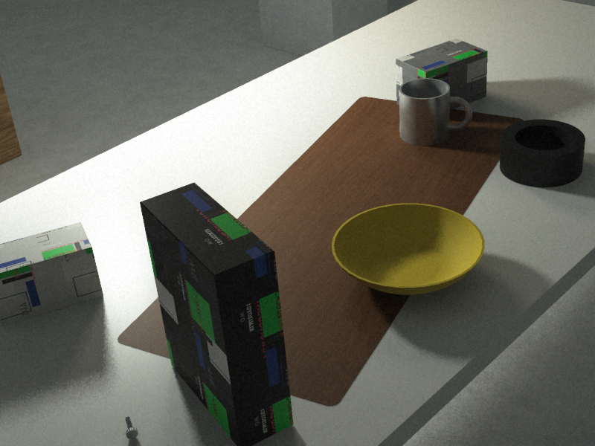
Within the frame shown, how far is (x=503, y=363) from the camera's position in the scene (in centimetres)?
203.9

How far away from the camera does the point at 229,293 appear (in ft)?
2.669

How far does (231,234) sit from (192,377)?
20.0 centimetres

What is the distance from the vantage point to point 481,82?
1519 millimetres

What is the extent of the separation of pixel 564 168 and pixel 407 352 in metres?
0.417

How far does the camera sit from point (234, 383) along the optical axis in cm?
86.4

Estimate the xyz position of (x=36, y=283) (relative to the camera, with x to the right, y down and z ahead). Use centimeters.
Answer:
(-31.0, 7.2, 110.1)

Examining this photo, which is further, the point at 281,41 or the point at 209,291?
the point at 281,41

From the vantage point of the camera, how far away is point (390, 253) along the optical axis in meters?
1.170

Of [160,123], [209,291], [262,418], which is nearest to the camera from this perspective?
[209,291]

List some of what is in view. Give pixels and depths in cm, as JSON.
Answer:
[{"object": "bolt", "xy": [131, 430], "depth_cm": 92.9}, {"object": "mug", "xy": [428, 113], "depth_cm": 138.4}]

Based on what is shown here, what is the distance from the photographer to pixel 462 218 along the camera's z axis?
116.0 centimetres

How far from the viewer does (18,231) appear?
4.242ft

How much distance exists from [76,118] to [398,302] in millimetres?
2424

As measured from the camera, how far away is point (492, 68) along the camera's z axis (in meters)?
1.636

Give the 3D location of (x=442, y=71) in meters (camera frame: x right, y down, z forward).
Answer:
(0.229, -0.238, 1.462)

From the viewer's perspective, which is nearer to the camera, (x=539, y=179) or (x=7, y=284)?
(x=7, y=284)

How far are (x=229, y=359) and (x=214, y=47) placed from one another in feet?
10.027
